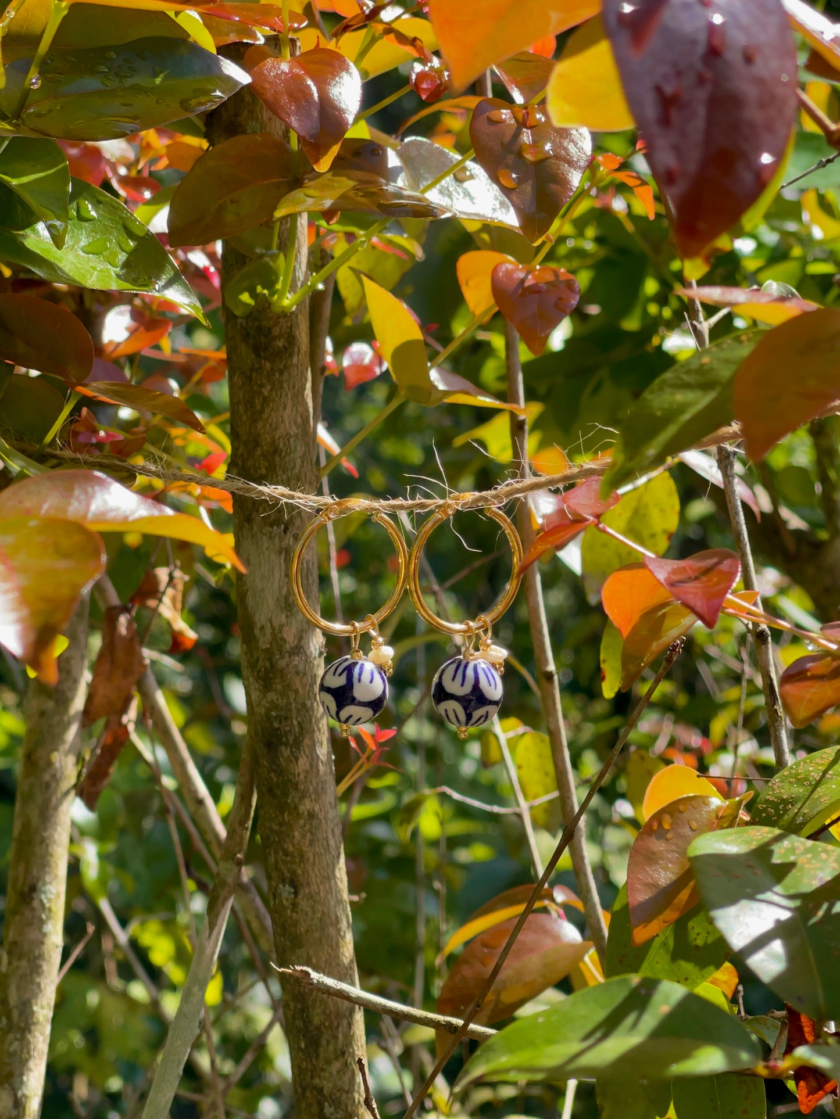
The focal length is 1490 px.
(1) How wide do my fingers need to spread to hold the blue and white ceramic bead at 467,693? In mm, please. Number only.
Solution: 15
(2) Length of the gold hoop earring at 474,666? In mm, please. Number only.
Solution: 49
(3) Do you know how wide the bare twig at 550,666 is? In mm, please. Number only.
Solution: 4
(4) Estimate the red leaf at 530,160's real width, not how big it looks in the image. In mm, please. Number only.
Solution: 23
